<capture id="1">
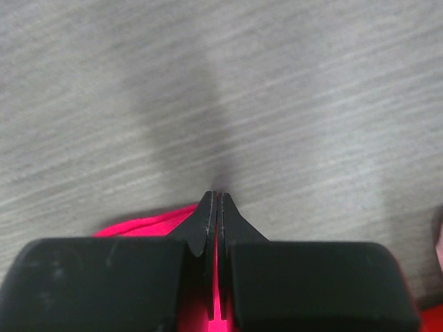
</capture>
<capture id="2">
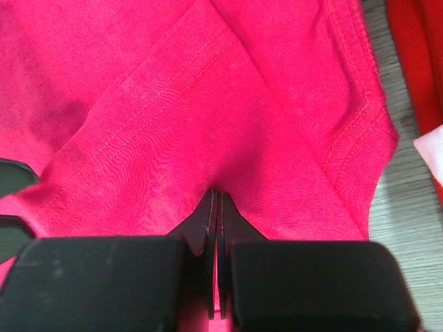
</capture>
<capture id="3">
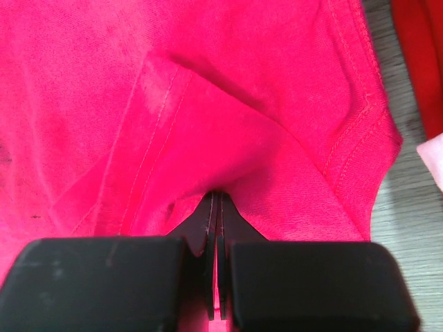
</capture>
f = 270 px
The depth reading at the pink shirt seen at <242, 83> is 125 millimeters.
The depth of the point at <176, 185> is 149 millimeters.
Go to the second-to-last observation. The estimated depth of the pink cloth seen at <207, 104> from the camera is 131 millimeters.
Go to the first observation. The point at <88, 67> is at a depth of 139 millimeters.
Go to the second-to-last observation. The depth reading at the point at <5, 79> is 155 millimeters.
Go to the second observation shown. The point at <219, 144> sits 137 millimeters from the camera.
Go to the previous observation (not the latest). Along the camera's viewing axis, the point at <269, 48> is 119 millimeters out.
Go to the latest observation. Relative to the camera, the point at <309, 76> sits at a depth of 116 millimeters.
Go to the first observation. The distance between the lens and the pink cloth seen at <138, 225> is 157 millimeters.
